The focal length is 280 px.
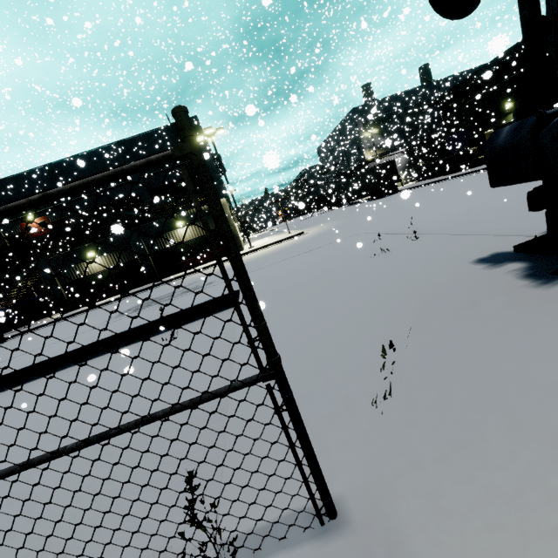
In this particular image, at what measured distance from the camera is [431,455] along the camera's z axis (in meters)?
1.63

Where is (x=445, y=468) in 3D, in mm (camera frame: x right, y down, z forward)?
(920, 1045, 1537)

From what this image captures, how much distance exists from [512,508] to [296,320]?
127 inches

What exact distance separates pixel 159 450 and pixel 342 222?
20452mm

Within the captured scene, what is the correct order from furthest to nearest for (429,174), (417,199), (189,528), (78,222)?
(429,174) > (78,222) > (417,199) > (189,528)

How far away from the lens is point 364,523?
1426mm

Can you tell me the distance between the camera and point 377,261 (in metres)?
6.12

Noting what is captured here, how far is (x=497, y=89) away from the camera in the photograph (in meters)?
26.0

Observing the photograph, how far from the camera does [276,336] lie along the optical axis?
4.05 m

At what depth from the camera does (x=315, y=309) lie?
4.57m

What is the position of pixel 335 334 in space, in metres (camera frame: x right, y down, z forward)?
(0.71, 0.70, 3.51)

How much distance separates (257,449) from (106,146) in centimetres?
3686

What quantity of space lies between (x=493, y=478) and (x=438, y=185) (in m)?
28.7

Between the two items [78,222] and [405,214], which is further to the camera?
[78,222]

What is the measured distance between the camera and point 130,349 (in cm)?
795

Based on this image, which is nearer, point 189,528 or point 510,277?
point 189,528

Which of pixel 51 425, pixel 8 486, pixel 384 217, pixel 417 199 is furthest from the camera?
pixel 417 199

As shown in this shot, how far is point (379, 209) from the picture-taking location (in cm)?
2141

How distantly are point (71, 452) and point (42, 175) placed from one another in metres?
39.3

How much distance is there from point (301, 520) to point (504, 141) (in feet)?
14.3

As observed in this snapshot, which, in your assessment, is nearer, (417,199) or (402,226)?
(402,226)

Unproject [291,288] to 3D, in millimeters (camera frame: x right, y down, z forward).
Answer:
(292, 211, 6441)

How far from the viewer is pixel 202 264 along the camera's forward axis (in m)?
25.5
